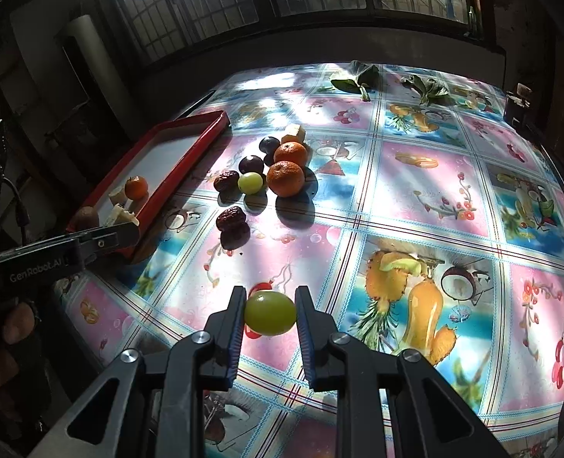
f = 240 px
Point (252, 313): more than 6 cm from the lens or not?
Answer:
yes
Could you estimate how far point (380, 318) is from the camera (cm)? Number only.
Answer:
14.5
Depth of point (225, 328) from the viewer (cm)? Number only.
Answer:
8.5
